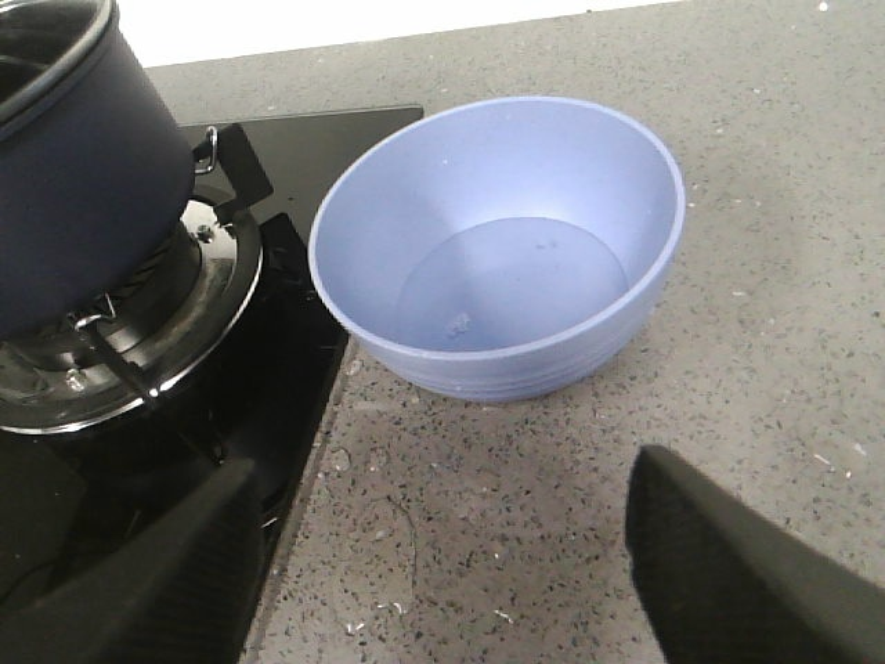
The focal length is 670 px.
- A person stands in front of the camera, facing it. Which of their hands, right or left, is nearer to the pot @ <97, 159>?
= right
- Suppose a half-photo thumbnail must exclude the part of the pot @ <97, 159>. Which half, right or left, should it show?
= right
